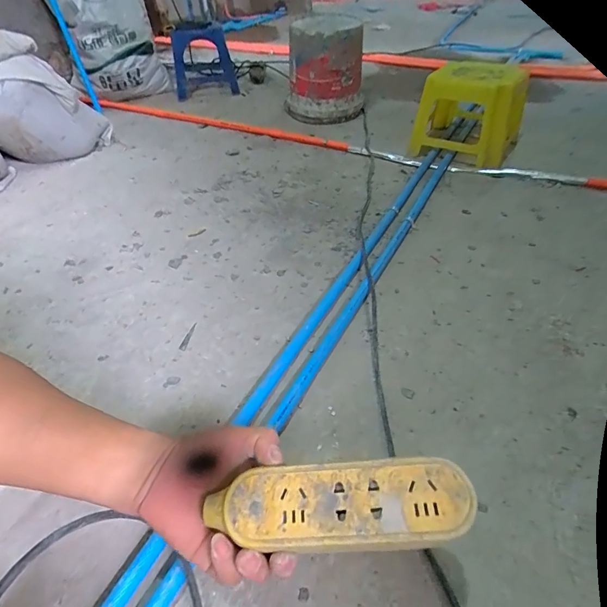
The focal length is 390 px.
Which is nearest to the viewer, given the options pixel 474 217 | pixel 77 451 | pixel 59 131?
pixel 77 451

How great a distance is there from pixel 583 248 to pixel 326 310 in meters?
0.559

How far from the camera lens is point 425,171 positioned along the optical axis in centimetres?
107.8

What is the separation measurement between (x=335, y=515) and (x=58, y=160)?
1.310 meters

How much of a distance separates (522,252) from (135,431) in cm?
79.9

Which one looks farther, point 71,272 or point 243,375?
point 71,272

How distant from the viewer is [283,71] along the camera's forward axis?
1529mm

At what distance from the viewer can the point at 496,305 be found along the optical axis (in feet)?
2.267

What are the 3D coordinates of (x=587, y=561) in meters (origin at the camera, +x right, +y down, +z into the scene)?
(0.298, 0.270, 0.405)

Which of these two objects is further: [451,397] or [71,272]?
[71,272]

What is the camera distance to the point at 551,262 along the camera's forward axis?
2.539 feet

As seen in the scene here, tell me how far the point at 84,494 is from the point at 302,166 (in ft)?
3.263

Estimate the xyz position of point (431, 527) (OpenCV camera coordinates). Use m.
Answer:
(0.084, 0.147, 0.253)

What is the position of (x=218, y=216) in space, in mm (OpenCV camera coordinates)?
(-207, -212, 942)

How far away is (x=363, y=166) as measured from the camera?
1082mm

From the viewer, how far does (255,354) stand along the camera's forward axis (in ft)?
2.069

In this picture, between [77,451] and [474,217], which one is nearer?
[77,451]

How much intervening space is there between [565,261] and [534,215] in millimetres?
163

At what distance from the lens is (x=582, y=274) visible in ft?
2.457

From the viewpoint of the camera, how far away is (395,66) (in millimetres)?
1807

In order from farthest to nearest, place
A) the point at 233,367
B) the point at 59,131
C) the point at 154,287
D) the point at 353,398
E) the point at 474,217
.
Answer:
1. the point at 59,131
2. the point at 474,217
3. the point at 154,287
4. the point at 233,367
5. the point at 353,398

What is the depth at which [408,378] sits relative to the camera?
587 millimetres

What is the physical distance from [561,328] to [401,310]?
262 millimetres
